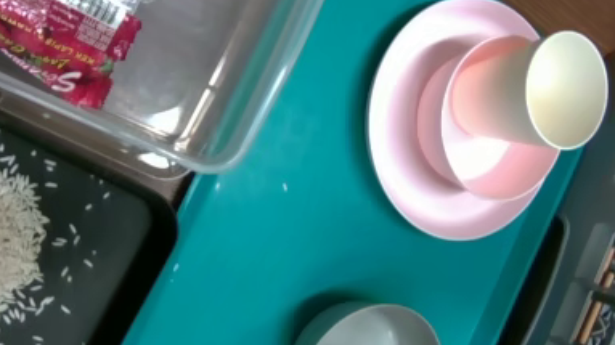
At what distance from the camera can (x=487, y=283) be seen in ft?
1.505

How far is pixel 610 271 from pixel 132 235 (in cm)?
36.7

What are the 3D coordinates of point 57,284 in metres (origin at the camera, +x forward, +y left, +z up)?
(0.317, 0.157, -0.070)

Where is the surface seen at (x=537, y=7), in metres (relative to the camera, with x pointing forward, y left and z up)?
(0.462, -0.197, 0.142)

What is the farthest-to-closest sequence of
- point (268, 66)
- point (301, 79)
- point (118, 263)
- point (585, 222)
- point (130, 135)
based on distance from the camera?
point (585, 222) → point (301, 79) → point (118, 263) → point (130, 135) → point (268, 66)

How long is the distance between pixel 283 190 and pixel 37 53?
179 millimetres

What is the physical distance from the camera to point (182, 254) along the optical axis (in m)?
0.347

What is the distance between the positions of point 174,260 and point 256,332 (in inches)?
3.27

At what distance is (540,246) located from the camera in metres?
0.465

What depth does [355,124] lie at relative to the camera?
1.287ft

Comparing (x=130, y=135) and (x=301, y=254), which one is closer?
(x=130, y=135)

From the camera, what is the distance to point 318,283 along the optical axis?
1.283 feet

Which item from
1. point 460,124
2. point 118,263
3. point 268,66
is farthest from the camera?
point 460,124

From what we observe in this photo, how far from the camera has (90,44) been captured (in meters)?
0.273

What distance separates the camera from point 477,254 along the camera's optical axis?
452 mm

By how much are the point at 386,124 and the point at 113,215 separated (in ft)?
0.660

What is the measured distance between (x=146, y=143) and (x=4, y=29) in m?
0.092

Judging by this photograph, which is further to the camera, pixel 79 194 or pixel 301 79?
pixel 301 79

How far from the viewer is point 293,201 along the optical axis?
37.7cm

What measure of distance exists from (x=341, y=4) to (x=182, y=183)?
17.0cm

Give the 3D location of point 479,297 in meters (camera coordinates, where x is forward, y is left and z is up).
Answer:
(0.457, -0.152, -0.111)

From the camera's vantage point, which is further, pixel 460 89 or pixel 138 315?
pixel 460 89

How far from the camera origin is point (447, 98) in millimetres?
375
